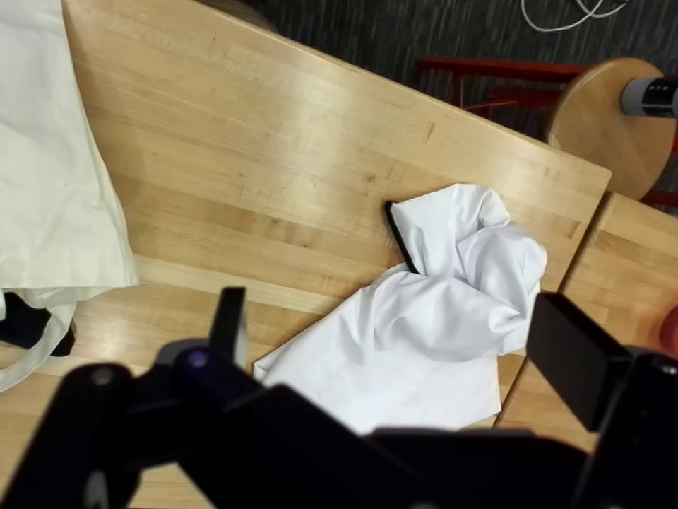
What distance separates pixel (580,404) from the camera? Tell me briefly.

It's 0.140 metres away.

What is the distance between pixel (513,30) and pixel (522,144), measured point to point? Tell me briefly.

The distance is about 1.345 metres.

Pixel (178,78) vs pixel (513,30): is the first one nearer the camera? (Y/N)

Y

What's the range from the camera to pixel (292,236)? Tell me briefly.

Roughly 0.590 metres from the viewpoint.

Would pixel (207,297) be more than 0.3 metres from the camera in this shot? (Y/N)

Y

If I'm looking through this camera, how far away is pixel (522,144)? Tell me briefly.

Around 0.677 metres.

